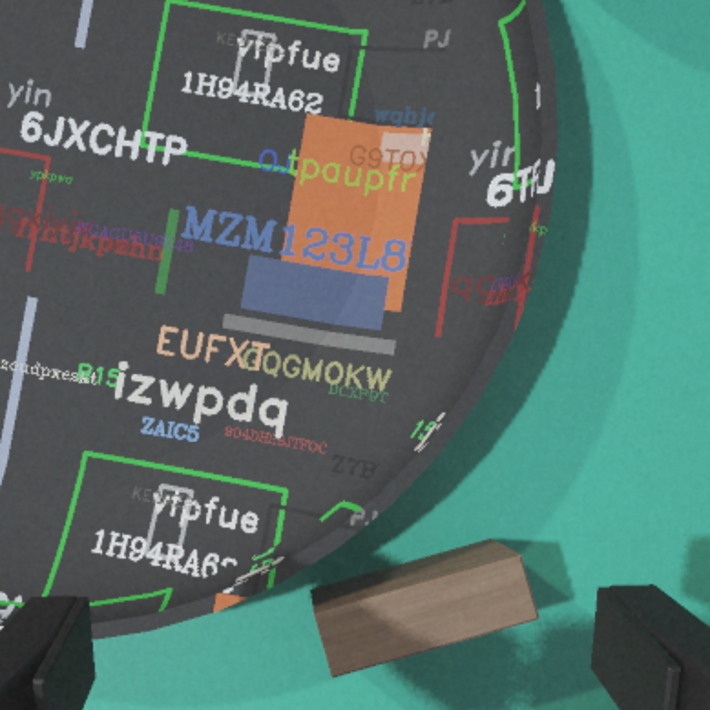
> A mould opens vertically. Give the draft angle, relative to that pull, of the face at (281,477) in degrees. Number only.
68
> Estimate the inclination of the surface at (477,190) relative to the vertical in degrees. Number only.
59
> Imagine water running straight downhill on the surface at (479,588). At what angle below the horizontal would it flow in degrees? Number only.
0
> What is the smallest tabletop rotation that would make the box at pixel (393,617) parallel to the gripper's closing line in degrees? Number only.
15
